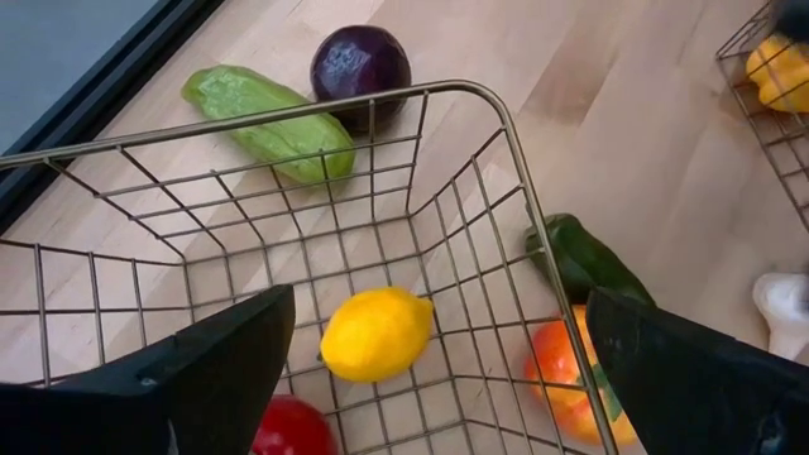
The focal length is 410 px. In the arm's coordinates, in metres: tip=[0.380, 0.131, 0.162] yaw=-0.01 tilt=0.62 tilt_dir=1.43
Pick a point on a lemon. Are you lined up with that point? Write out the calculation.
Lemon: at (377, 331)
Spot straight below the gripper: (405, 324)
Error right in the image ≈ -0.016 m
Error up in the image ≈ -0.004 m
Image right, in the arm's axes = (cos(yaw), sin(yaw)) = (cos(-0.01), sin(-0.01)) = (1.000, -0.010)
Image up, in the arm's axes = (-sin(yaw), cos(yaw)) = (0.010, 1.000)
Move = error right * image right + error up * image up = -0.016 * (1.000, -0.010) + (-0.004) * (0.010, 1.000) = (-0.016, -0.004) m
Goal = tip + move = (0.380, 0.131) + (-0.016, -0.004) = (0.364, 0.127) m
Distance to move = sqrt((-0.016)^2 + (-0.004)^2) = 0.016 m
Lined up (within 0.02 m)? 0.016 < 0.02, so yes
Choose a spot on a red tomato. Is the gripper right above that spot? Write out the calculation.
Red tomato: at (293, 429)
Spot straight below the gripper: (405, 324)
Error right in the image ≈ -0.059 m
Error up in the image ≈ -0.055 m
Image right, in the arm's axes = (cos(yaw), sin(yaw)) = (cos(-0.01), sin(-0.01)) = (1.000, -0.010)
Image up, in the arm's axes = (-sin(yaw), cos(yaw)) = (0.010, 1.000)
Move = error right * image right + error up * image up = -0.059 * (1.000, -0.010) + (-0.055) * (0.010, 1.000) = (-0.060, -0.054) m
Goal = tip + move = (0.380, 0.131) + (-0.060, -0.054) = (0.320, 0.077) m
Distance to move = sqrt((-0.060)^2 + (-0.054)^2) = 0.081 m
Lined up (within 0.02 m)? 0.081 >= 0.02, so no
